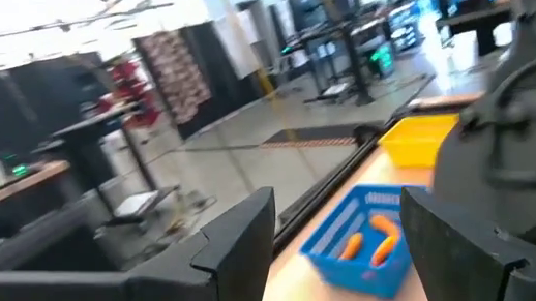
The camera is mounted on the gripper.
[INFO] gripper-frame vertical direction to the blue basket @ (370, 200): down
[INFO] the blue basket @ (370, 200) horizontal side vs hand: right
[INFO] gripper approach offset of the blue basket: 329mm
